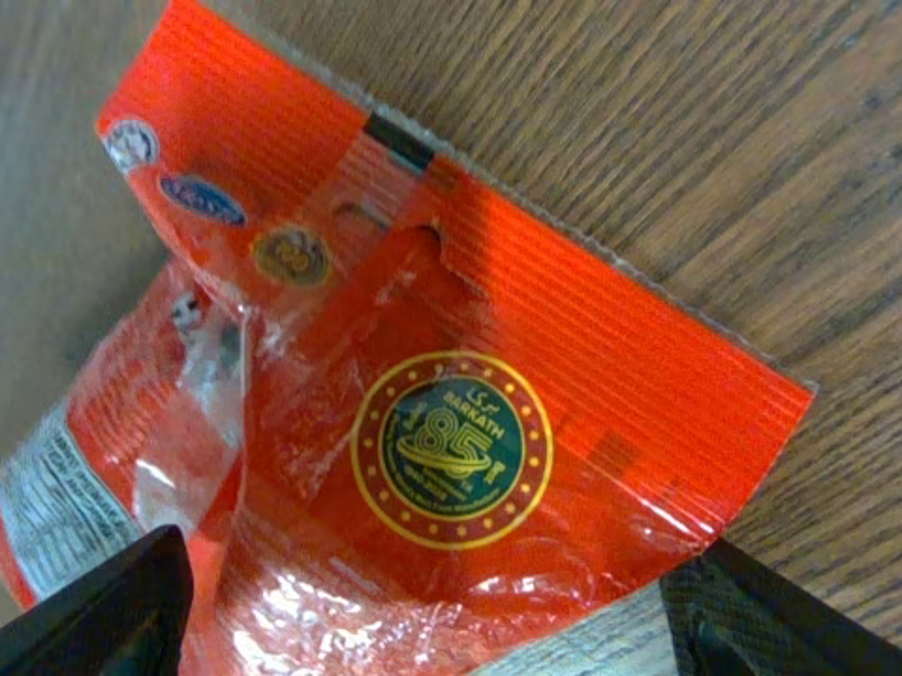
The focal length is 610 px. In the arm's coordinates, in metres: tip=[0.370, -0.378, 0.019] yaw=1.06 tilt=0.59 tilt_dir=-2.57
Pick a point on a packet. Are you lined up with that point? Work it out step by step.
Packet: pixel (515, 432)
Spot straight below the gripper: (426, 552)
Gap right in the picture ≈ 0.012 m
Gap up in the picture ≈ 0.020 m
Picture right, in the arm's axes = (cos(yaw), sin(yaw)) = (cos(1.06), sin(1.06)) = (0.489, 0.872)
Picture up, in the arm's axes = (-sin(yaw), cos(yaw)) = (-0.872, 0.489)
Move = gap right × picture right + gap up × picture up = 0.012 × (0.489, 0.872) + 0.020 × (-0.872, 0.489) = (-0.012, 0.020) m
New position = tip + move = (0.370, -0.378) + (-0.012, 0.020) = (0.358, -0.358) m
Length of the move = √((-0.012)² + 0.020²) = 0.023 m
Lined up (within 0.02 m)? 0.023 ≥ 0.02, so no
